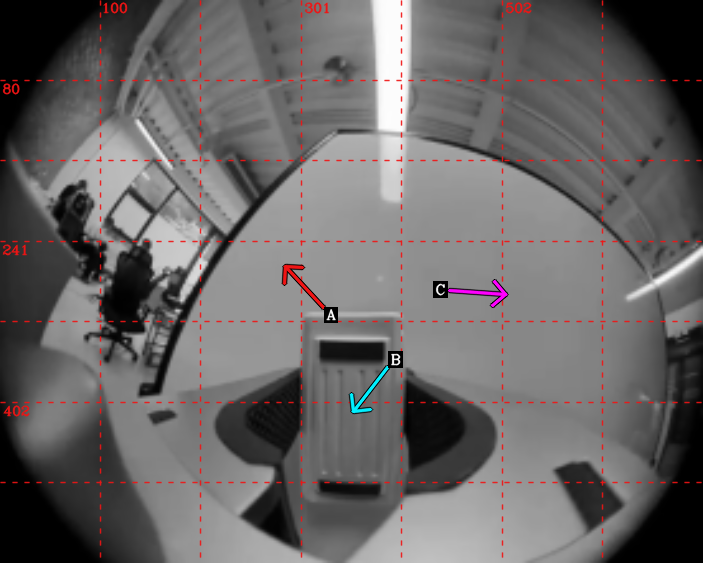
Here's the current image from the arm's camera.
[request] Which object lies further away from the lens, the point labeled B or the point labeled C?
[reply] point labeled C
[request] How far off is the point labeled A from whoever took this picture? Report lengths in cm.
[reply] 15.3
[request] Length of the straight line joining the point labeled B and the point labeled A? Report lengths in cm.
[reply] 13.2
